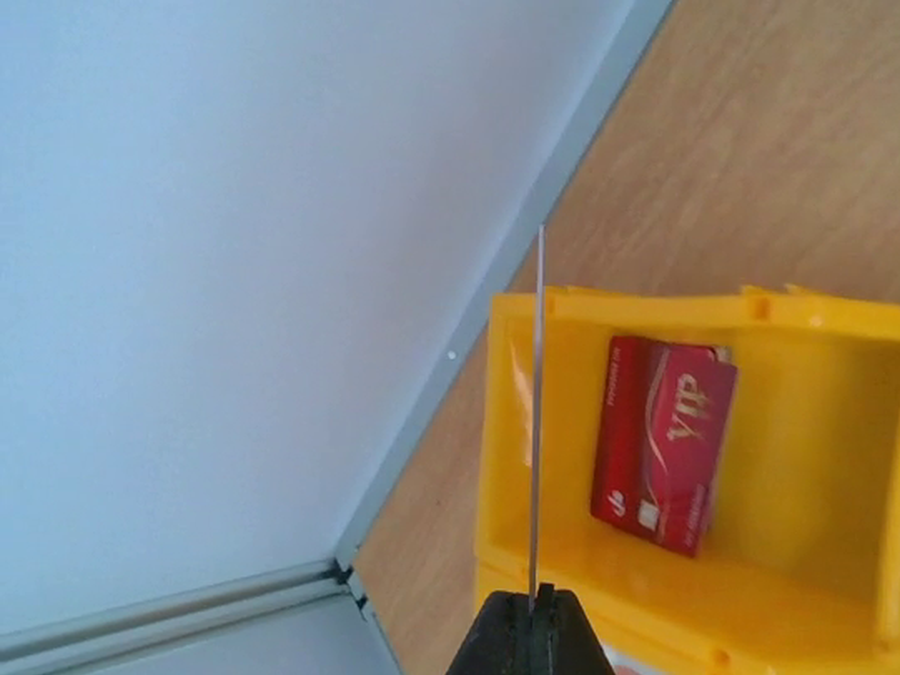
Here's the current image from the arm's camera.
1. Dragging the yellow bin at (815, 615) to the right in the image: away from the centre or toward the centre?
away from the centre
2. Hit the yellow bin at (815, 615) from its left side, as seen in the image: would it move toward the picture's middle?
no
3. If the camera had to face away from the red credit card at (667, 398), which way would it rotate, left or right?
left
